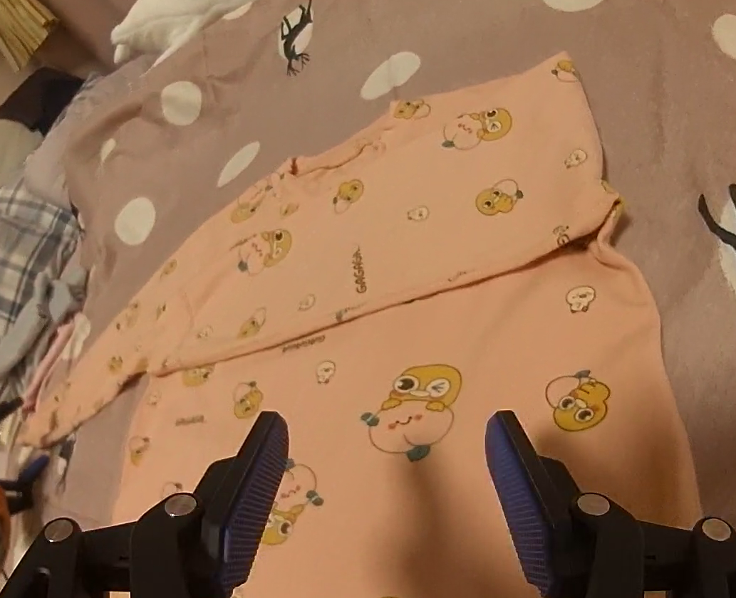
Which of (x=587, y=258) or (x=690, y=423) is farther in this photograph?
(x=587, y=258)

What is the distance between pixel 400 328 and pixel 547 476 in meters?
0.133

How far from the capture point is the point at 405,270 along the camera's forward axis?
227 mm

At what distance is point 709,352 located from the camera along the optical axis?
12.4cm

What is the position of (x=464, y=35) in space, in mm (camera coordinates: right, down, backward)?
(86, -245, -349)

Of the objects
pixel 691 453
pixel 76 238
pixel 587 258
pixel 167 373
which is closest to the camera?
pixel 691 453

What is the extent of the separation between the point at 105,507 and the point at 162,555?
1.023ft

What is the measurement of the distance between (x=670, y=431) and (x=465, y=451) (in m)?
0.078

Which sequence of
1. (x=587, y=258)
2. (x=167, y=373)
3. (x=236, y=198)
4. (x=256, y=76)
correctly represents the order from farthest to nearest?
(x=256, y=76)
(x=236, y=198)
(x=167, y=373)
(x=587, y=258)

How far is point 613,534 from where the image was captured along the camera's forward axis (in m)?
0.062

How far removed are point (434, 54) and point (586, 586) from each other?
1.351ft

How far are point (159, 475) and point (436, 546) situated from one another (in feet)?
0.670

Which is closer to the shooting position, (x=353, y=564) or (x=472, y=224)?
(x=353, y=564)

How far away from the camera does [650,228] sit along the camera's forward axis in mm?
164

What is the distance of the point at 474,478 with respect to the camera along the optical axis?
152 millimetres

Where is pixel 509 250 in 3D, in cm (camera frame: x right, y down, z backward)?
(6.5, -2.3, -19.6)

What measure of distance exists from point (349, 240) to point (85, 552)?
0.738ft

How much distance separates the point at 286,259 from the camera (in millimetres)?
294

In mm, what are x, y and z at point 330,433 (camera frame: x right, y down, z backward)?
(-18, 63, -201)

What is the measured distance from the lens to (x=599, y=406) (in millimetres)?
139

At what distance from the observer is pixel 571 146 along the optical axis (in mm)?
205

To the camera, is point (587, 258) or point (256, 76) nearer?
point (587, 258)

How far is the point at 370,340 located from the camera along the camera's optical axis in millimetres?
219
